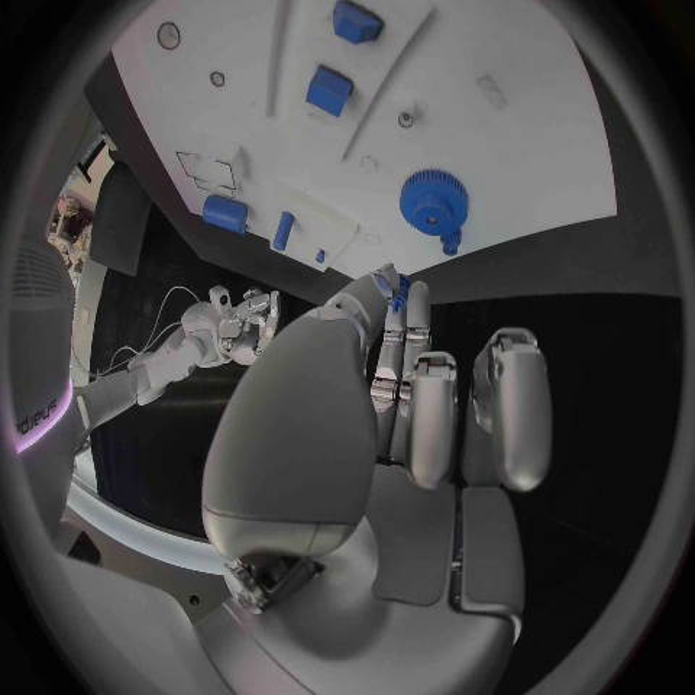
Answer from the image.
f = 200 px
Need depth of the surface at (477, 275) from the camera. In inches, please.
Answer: Looks like 9 in.
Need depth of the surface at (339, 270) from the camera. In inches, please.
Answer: Looks like 14 in.
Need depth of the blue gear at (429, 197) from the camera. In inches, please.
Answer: Looks like 5 in.
